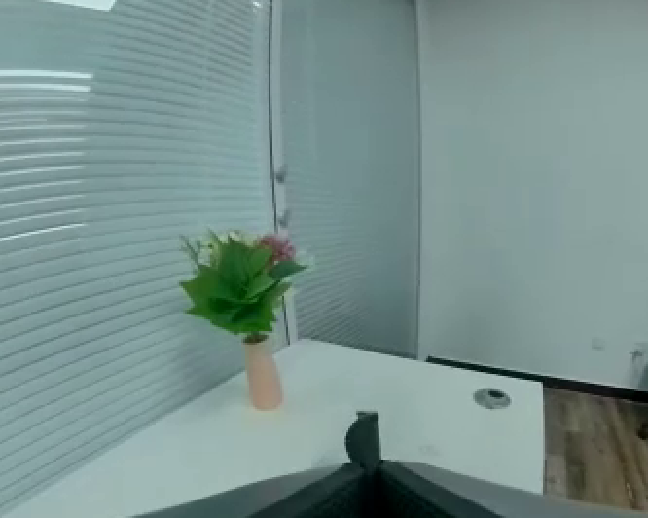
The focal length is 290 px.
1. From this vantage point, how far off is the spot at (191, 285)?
417 mm
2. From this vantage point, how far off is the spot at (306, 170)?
846 mm
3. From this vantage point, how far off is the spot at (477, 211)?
1579 mm
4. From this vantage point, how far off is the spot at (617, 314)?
1195 mm
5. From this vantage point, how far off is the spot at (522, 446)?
305 mm
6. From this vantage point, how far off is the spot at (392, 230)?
1336 mm
